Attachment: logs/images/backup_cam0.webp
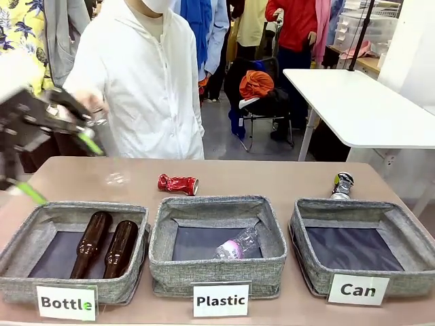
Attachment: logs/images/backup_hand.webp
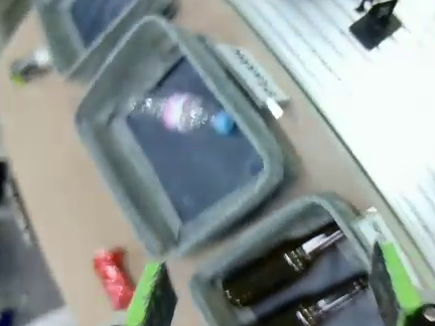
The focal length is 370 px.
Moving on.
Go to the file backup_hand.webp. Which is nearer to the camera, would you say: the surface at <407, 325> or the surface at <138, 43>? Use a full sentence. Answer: Of the surface at <407, 325> and the surface at <138, 43>, the lower depth value goes to the surface at <407, 325>.
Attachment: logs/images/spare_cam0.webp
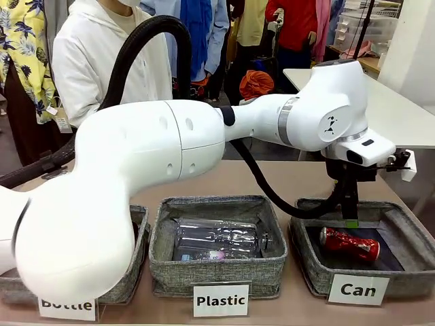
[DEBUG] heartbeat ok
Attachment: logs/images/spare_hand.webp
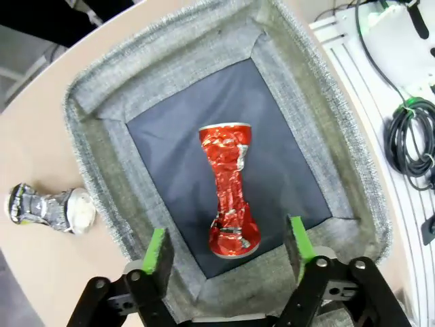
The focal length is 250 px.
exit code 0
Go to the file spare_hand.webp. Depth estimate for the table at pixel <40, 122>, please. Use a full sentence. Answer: From the look of it, the table at pixel <40, 122> is 28.3 centimetres from the camera.
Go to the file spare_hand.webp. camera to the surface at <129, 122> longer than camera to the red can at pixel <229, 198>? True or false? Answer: True
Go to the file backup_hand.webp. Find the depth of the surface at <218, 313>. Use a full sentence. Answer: The picture puts the surface at <218, 313> at a depth of 47.9 centimetres.
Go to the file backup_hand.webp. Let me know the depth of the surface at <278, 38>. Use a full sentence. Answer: The range from the camera to the surface at <278, 38> is 64.7 centimetres.
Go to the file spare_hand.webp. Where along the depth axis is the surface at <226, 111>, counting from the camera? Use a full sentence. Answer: The camera sees the surface at <226, 111> at a depth of 26.2 centimetres.
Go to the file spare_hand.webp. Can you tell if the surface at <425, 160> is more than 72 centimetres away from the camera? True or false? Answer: False
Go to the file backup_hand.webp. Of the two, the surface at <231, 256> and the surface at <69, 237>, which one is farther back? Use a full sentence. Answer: Ranking the surface at <231, 256> and the surface at <69, 237> by depth, the farther comes out as the surface at <69, 237>.
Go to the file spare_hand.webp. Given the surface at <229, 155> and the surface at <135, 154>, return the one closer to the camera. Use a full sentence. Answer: Measured from the camera, the closer of the surface at <229, 155> and the surface at <135, 154> is the surface at <229, 155>.
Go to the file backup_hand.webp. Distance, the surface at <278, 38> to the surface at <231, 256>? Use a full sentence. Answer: distance from the surface at <278, 38> to the surface at <231, 256> is roughly 41.2 centimetres
